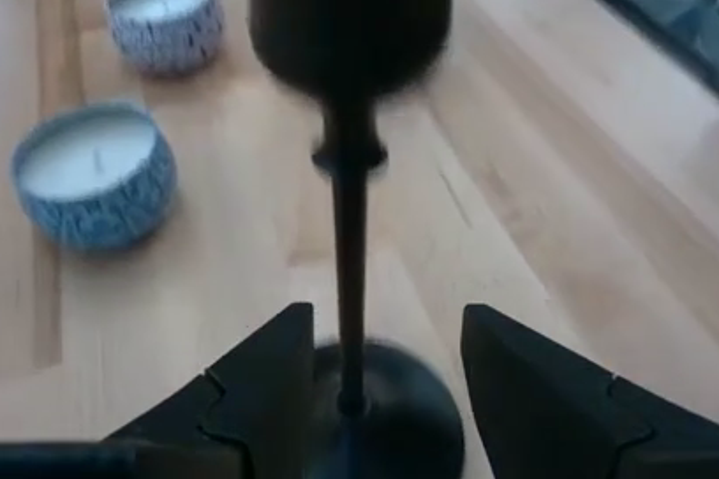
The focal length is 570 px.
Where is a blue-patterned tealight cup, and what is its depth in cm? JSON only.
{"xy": [92, 159], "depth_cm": 25.0}
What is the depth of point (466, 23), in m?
0.369
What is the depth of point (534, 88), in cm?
32.4
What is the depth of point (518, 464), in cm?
8.1
